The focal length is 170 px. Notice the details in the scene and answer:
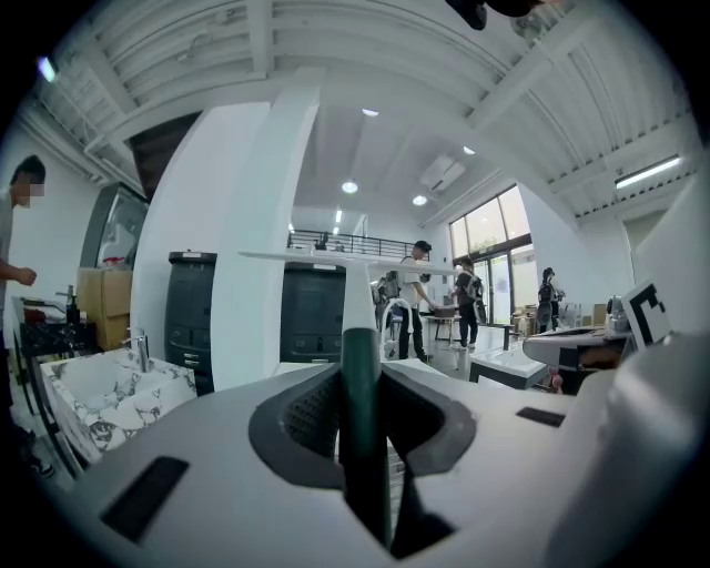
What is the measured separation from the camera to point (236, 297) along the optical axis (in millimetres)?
505

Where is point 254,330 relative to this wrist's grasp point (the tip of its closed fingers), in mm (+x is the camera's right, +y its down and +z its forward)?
(-356, 111, 400)

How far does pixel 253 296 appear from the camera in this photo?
52.0 cm

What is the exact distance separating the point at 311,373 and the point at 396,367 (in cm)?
5.1

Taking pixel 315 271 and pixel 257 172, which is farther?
pixel 315 271

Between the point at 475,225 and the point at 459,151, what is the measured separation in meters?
2.553

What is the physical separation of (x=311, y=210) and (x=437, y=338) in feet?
18.370

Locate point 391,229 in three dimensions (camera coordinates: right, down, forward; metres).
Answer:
(1.325, -2.051, 6.239)

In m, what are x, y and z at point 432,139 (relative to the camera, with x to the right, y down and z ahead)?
(2.009, -3.820, 3.444)

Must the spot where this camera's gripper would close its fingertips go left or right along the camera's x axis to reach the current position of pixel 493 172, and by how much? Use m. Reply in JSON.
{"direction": "right", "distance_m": 3.793}

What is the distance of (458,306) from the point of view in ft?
8.519

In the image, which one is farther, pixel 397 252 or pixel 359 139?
pixel 397 252

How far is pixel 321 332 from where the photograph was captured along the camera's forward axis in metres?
0.941

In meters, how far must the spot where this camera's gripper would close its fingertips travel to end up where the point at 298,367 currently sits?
0.701

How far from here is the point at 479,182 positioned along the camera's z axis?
3872 mm

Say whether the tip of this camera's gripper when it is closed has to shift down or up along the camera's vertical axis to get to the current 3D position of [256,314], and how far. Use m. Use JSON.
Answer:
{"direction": "down", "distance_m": 0.057}

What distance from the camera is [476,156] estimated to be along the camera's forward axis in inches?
141.02

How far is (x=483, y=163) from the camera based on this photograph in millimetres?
3702

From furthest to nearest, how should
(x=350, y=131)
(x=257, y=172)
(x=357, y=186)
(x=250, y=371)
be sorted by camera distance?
(x=357, y=186)
(x=350, y=131)
(x=257, y=172)
(x=250, y=371)

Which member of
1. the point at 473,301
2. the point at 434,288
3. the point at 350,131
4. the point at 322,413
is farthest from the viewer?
the point at 434,288

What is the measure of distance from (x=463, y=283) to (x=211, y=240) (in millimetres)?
3193

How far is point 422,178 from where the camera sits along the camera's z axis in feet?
15.516

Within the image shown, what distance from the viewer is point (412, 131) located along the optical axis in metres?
3.337

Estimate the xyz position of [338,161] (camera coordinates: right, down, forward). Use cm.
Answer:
(-55.0, -373.7, 451.6)

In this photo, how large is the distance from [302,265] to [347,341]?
34.23 inches

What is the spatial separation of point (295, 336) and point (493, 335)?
4502 mm

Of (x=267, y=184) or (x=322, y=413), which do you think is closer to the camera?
(x=322, y=413)
